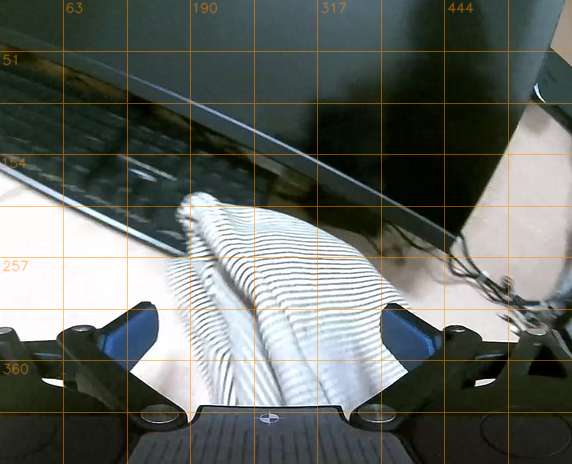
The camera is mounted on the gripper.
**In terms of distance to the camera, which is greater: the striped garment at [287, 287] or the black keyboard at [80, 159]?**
the black keyboard

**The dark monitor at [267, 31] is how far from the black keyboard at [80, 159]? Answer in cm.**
19.9 cm

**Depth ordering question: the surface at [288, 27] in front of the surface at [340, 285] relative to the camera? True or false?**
false

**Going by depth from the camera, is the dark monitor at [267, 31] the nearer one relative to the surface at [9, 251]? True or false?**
false

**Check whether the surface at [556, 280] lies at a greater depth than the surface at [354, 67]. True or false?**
true

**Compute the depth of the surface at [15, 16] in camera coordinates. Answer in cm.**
28.1 cm

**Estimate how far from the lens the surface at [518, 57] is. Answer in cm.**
26.4 cm

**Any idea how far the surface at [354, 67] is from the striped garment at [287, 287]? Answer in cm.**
20.0 cm

